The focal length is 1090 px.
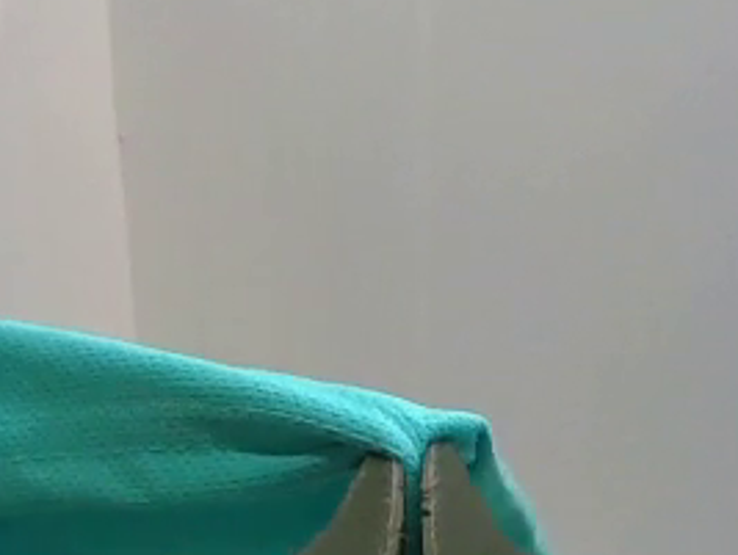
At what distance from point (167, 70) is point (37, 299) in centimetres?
27.3

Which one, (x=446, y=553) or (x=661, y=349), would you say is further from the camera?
(x=661, y=349)

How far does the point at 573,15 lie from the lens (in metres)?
0.870

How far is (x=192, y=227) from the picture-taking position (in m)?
1.175

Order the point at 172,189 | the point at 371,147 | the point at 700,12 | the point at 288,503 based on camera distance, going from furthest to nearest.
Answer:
1. the point at 172,189
2. the point at 371,147
3. the point at 700,12
4. the point at 288,503

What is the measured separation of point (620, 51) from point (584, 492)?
15.32 inches

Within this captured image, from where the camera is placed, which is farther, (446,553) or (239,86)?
(239,86)

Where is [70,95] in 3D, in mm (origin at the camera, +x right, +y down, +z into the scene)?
(-306, -187, 1142)

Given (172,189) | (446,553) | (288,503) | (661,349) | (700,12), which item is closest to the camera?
(446,553)

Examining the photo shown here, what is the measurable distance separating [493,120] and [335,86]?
0.169 m

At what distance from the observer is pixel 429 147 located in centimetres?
98.1

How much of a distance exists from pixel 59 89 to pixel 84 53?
0.049 m

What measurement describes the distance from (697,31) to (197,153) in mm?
542

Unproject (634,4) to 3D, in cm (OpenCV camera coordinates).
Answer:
(20.5, -21.1, 83.7)

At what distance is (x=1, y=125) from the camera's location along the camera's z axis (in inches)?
42.57

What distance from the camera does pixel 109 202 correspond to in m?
1.205

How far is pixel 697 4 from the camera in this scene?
2.651 feet

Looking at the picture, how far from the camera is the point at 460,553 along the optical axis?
0.100 meters

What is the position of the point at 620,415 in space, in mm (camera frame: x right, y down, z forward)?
(218, 120, 927)

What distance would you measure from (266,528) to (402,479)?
3.4 cm

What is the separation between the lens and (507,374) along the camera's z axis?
38.79 inches

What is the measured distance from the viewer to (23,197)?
1.115 metres

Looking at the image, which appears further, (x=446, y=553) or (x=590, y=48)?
(x=590, y=48)
